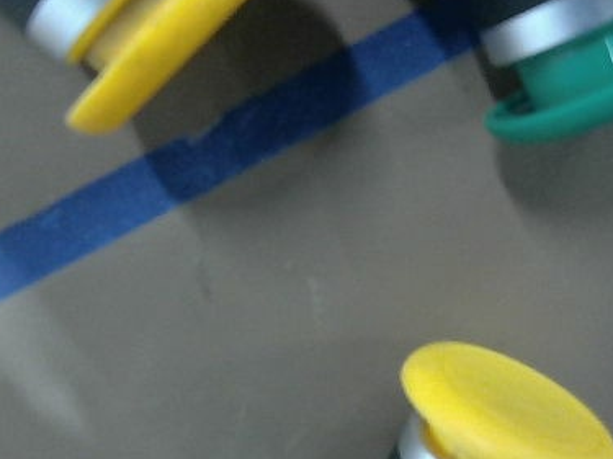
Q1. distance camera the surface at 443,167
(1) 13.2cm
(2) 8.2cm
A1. (1) 13.2cm

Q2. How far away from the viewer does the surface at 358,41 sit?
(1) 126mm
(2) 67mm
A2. (1) 126mm

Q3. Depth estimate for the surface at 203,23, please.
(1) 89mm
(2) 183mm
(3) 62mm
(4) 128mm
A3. (1) 89mm

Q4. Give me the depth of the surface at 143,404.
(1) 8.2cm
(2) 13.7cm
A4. (2) 13.7cm

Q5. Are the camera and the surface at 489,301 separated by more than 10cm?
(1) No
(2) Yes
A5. (2) Yes

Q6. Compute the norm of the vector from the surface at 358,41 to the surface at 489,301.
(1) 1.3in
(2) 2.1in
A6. (2) 2.1in

